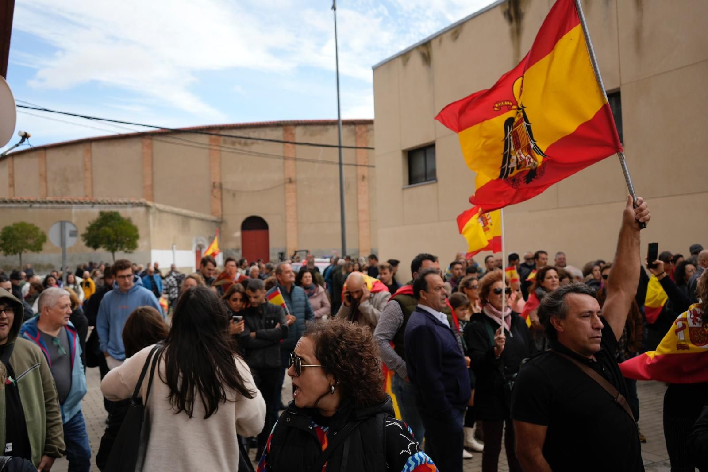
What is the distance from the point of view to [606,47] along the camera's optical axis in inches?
535

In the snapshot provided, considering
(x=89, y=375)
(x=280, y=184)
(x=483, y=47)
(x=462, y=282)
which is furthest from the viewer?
(x=280, y=184)

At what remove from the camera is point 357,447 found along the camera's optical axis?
224 cm

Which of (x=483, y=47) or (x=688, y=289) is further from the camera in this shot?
(x=483, y=47)

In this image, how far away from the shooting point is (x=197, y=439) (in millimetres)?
3031

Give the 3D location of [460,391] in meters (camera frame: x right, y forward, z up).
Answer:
(0.84, 4.66, -1.22)

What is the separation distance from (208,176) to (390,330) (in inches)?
1774

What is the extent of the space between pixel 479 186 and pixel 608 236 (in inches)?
376

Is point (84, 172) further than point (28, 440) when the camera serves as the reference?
Yes

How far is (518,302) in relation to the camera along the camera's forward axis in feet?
26.3

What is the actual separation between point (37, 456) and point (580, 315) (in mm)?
3412

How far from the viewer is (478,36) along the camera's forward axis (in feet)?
55.5

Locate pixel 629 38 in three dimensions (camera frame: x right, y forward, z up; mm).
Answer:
(6082, 13078, 4356)

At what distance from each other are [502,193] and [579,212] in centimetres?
1034

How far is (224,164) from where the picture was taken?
48.3 m

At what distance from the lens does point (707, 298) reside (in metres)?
3.40

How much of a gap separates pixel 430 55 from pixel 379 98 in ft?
9.36

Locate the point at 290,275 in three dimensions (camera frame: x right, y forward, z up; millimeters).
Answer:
(-876, 8180, -540)

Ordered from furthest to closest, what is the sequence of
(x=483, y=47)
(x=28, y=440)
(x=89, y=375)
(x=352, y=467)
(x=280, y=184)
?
(x=280, y=184), (x=483, y=47), (x=89, y=375), (x=28, y=440), (x=352, y=467)

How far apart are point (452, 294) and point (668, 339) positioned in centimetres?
280

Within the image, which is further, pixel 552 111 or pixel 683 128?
pixel 683 128

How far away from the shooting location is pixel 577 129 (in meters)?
4.16

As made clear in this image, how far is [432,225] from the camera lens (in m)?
18.8
